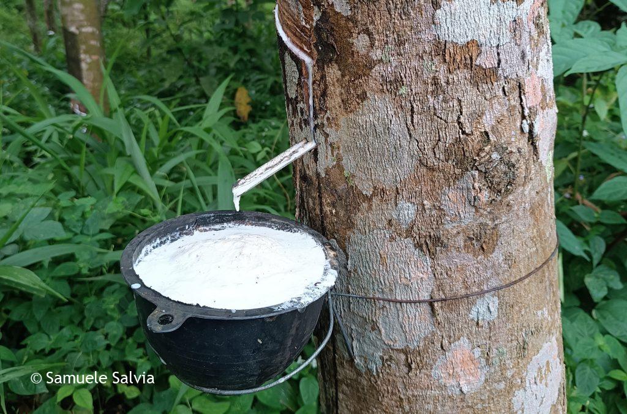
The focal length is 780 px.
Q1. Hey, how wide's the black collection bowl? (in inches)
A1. 5.6

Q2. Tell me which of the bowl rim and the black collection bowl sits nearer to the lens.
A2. black collection bowl

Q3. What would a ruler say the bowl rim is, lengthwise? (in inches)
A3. 6.6

